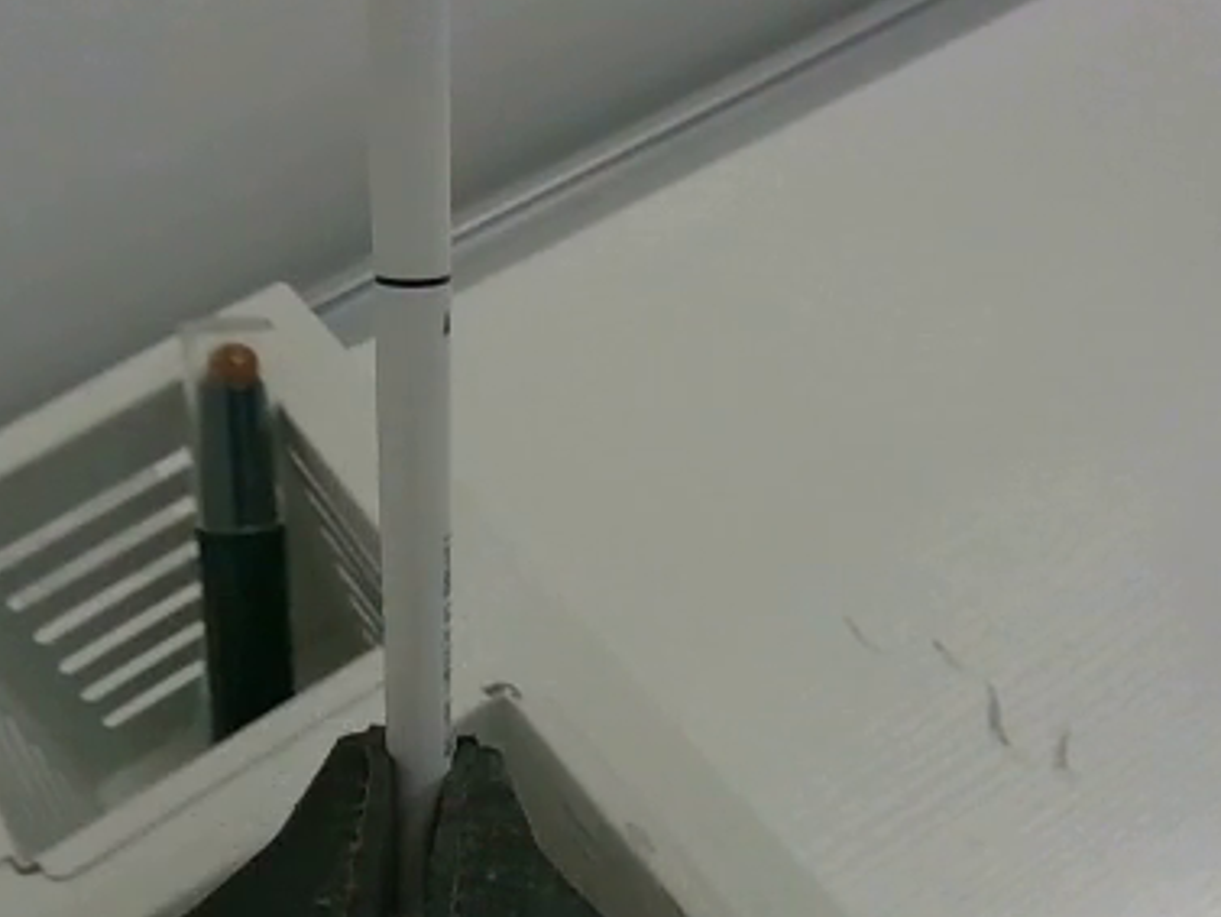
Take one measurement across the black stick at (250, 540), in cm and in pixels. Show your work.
Actual size ≈ 1.6 cm
Endpoints: (198, 544), (285, 538)
Size in pixels = √((285 - 198)² + (544 - 538)²) = 87 px
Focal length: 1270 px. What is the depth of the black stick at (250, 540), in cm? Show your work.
Distance from the camera = focal length · actual size / size in pixels = 1270 · 1.6 / 87 = 23.4 cm
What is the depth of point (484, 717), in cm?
19.2
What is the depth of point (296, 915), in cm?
9.4
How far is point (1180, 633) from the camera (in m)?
0.320
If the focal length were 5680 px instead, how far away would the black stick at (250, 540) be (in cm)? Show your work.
Distance from the camera = focal length · actual size / size in pixels = 5680 · 1.6 / 87 = 104.5 cm
